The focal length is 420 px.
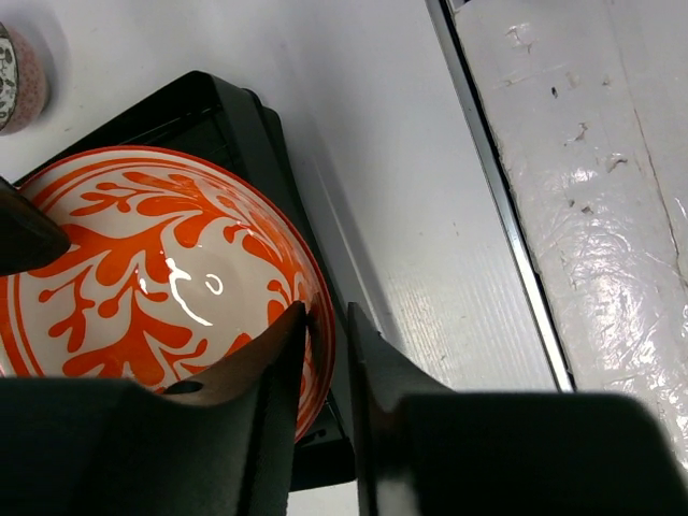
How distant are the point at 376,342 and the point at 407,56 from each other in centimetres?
29.0

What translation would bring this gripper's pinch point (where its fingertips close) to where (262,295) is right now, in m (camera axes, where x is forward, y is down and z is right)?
(0.018, -0.004, -0.026)

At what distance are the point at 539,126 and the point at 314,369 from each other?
260 mm

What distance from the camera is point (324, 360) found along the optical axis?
142 millimetres

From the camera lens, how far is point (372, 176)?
1.144ft

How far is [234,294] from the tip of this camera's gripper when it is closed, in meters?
0.044

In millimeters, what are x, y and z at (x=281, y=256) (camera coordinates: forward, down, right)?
(155, -2, -23)

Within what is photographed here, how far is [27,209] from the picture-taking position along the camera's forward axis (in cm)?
12.1

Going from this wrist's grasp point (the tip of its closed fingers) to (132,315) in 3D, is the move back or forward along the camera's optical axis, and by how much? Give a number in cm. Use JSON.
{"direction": "forward", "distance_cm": 2.1}

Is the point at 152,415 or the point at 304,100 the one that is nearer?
the point at 152,415

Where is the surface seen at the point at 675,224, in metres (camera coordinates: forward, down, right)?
(0.289, -0.025, 0.232)

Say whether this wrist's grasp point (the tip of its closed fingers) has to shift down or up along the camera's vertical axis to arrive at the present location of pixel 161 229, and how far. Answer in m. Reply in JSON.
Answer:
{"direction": "up", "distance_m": 0.030}

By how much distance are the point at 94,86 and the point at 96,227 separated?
35.0 cm

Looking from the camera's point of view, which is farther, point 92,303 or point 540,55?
point 540,55

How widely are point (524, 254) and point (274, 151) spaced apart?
0.207 metres

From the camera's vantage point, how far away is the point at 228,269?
0.169 meters

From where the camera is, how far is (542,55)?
298mm

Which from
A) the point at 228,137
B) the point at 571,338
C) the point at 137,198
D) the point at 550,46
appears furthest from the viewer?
the point at 228,137

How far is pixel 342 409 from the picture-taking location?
0.880 ft

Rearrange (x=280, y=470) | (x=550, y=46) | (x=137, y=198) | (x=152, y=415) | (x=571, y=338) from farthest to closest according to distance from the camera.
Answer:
(x=571, y=338) → (x=550, y=46) → (x=137, y=198) → (x=280, y=470) → (x=152, y=415)

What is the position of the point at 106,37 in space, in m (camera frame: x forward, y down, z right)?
(0.407, -0.219, -0.231)

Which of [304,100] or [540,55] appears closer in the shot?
[540,55]

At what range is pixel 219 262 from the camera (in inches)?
6.66

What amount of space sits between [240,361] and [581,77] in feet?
1.033

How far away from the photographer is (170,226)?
16.3 cm

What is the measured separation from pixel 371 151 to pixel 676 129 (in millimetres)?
213

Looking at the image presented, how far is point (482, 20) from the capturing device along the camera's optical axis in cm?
30.5
